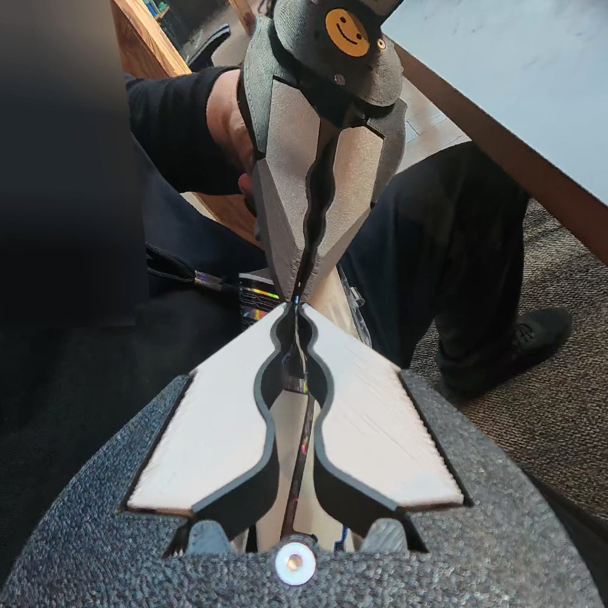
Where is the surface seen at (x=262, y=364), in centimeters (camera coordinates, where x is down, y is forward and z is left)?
(1.8, 9.7, 1.2)

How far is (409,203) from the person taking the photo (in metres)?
0.386

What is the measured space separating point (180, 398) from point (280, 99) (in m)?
0.146

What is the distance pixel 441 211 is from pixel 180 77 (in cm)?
26.9

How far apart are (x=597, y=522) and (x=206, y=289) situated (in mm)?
270

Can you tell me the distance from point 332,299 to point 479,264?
1.010ft

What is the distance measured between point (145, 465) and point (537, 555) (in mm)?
72

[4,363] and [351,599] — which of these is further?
[4,363]

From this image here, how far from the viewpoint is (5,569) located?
0.104 m

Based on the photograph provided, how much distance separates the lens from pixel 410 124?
4.960 feet

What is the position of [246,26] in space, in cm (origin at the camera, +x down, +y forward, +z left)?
(-308.4, 430.3, 66.9)

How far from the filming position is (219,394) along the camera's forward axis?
0.283ft

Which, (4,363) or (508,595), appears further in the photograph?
(4,363)

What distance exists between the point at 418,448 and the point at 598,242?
0.516 feet

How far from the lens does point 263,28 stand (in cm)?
17.7

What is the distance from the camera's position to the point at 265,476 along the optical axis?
2.62 inches

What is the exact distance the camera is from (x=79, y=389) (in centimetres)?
15.0

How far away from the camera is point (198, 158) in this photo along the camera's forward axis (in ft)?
0.964

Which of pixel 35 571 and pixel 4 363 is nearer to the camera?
pixel 35 571

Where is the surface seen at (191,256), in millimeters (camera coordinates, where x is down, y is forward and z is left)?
(-29, 225, 72)

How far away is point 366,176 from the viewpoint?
181 millimetres
